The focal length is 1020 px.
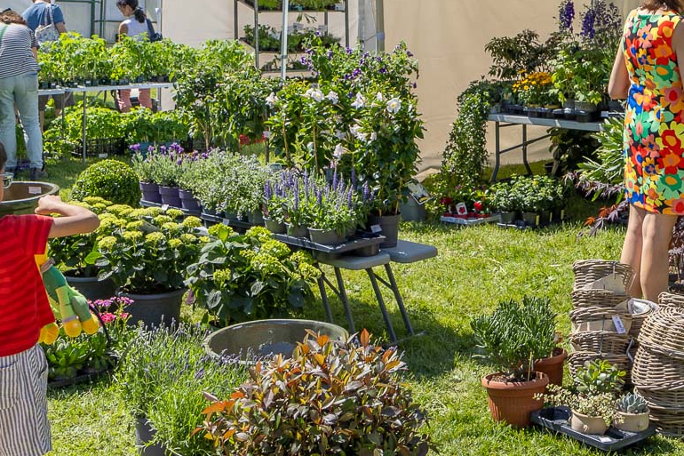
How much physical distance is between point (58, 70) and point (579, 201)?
5.66 m

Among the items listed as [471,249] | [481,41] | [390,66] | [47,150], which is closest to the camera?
[390,66]

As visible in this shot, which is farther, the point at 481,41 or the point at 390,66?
the point at 481,41

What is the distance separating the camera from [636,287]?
4767mm

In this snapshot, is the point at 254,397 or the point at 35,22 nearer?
the point at 254,397

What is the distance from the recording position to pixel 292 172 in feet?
17.4

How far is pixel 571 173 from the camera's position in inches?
297

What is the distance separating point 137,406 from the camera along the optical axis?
4.01 metres

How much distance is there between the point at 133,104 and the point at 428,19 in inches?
257

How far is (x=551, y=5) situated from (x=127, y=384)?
264 inches

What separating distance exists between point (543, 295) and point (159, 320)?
1981mm

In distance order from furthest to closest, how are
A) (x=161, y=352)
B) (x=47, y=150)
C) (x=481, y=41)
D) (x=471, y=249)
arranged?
(x=47, y=150) > (x=481, y=41) > (x=471, y=249) > (x=161, y=352)

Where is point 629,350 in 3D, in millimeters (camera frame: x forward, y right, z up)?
(4312, 1231, -529)

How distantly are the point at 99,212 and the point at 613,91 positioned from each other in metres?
2.82

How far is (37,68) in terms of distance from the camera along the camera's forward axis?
10077mm

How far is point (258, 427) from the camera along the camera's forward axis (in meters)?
3.17

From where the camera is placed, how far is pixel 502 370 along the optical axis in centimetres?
427

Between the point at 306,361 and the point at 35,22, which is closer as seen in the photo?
the point at 306,361

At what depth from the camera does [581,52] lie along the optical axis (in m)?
7.66

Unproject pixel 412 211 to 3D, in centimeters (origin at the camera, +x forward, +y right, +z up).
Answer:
(801, 56, 14)

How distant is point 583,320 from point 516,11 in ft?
18.5

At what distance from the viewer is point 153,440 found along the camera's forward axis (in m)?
4.02

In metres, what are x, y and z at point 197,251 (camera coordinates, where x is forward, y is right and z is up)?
(5.22, -0.68, -0.10)
